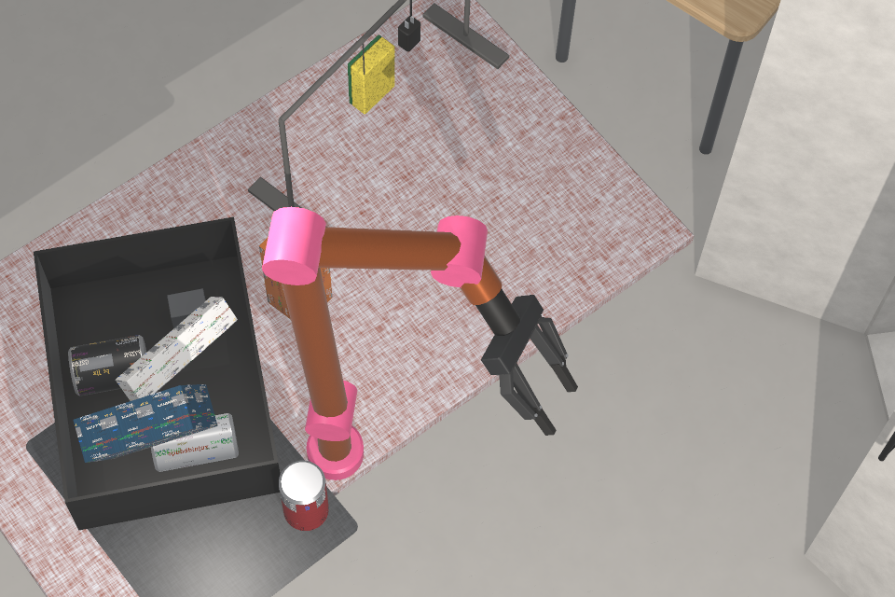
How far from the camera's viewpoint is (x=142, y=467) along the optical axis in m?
2.724

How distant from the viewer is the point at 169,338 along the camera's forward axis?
272.6 centimetres

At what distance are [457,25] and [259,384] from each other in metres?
0.709

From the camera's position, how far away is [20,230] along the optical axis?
151.95 inches

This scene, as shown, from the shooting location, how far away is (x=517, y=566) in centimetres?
356.5

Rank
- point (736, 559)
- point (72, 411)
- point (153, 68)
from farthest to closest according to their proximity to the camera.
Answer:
point (153, 68)
point (736, 559)
point (72, 411)

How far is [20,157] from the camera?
12.913ft

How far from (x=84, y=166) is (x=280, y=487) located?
1.540 metres

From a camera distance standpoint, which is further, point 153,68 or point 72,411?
point 153,68

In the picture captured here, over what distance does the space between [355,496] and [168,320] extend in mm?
902

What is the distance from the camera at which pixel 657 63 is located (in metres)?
4.069

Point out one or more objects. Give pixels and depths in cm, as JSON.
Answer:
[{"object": "can", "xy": [304, 495], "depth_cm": 258.4}]

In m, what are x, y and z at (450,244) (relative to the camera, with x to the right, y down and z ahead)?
(0.004, -0.066, 2.294)

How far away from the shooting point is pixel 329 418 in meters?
2.546

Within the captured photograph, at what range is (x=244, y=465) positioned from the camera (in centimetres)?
260.4

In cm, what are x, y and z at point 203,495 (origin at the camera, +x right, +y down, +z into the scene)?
(-35.0, 28.3, 266.2)

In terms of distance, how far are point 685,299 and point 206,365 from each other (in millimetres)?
1337

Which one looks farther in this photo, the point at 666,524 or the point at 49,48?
the point at 49,48
